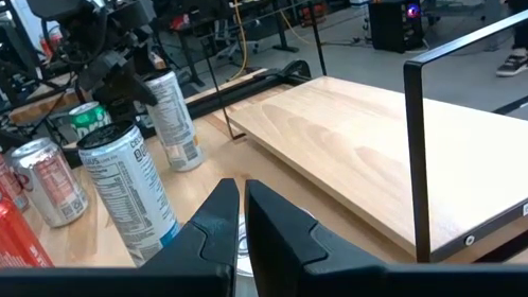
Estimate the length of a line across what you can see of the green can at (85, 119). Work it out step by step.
Physical size ≈ 6.9 cm
Opposite edges: (72, 126), (104, 110)
Size in pixels = √((104 − 72)² + (126 − 110)²) = 36 px
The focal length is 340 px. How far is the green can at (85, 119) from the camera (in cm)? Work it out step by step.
Depth = focal length × physical size ÷ size in pixels = 340 × 6.9 ÷ 36 = 65.2 cm
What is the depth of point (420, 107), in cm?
18.6
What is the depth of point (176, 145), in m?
0.54
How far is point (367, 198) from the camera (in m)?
0.29
